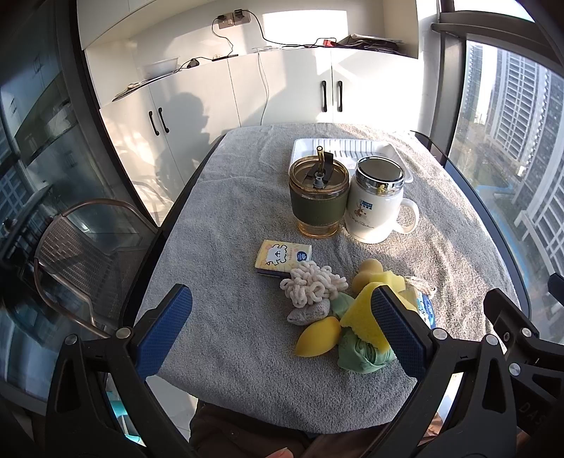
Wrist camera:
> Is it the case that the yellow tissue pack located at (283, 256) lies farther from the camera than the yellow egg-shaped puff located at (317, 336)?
yes
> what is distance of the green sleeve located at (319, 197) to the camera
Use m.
0.286 m
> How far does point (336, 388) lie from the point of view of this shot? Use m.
0.195 m
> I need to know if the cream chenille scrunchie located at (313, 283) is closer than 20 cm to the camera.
no
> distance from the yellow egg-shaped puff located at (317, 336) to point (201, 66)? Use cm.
91.7 cm
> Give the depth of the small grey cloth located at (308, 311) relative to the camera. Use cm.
24.2 cm
